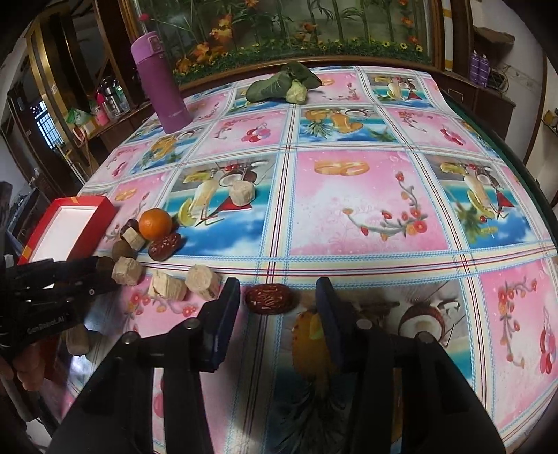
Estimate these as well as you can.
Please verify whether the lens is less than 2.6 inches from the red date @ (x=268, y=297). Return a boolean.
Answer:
false
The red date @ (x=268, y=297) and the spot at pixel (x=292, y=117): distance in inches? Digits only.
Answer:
10.7
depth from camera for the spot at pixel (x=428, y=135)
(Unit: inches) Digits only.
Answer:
8.5
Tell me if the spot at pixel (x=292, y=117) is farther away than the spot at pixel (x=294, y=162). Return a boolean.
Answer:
true
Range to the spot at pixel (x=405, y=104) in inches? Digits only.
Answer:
11.4
